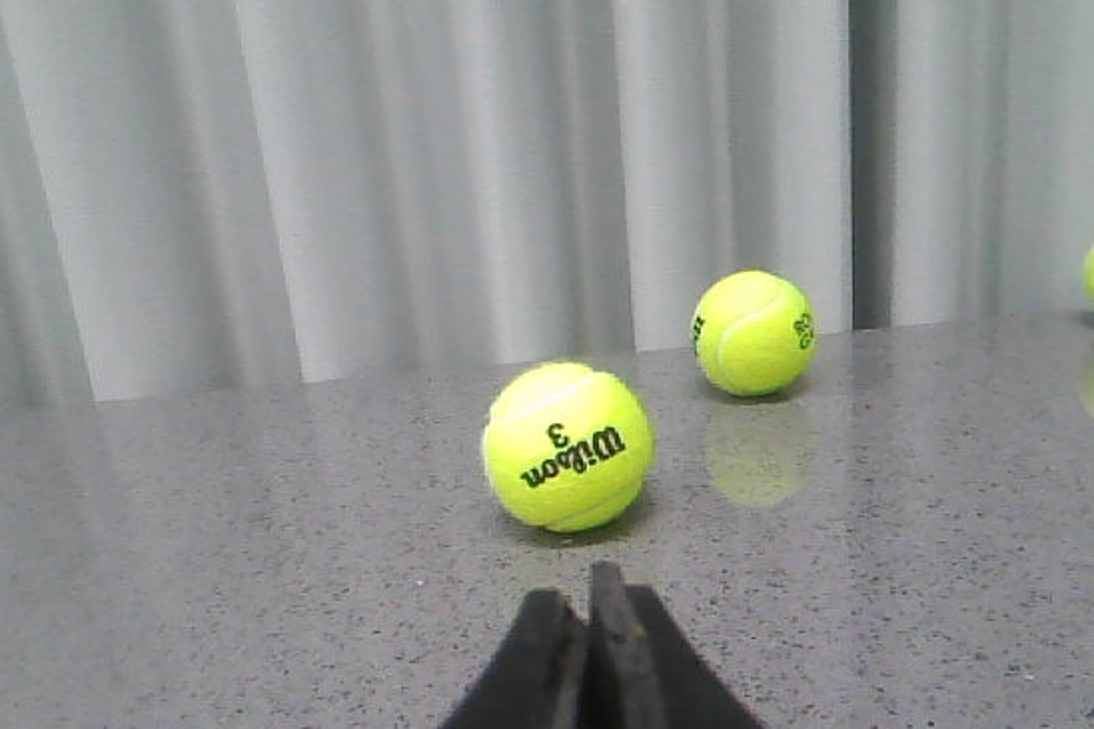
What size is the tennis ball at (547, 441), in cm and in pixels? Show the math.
Actual size ≈ 6.5 cm
Edge pixels: (487, 423), (646, 471)
Apparent size = √((646 − 487)² + (471 − 423)²) = 166 px
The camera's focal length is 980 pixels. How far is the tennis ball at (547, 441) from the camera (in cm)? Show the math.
Depth = focal length × actual size ÷ apparent size = 980 × 6.5 ÷ 166 = 38.4 cm
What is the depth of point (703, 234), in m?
0.662
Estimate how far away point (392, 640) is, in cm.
33.3
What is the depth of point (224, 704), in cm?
30.6
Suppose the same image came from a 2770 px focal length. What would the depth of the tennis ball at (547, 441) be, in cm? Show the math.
Depth = focal length × actual size ÷ apparent size = 2770 × 6.5 ÷ 166 = 108.5 cm
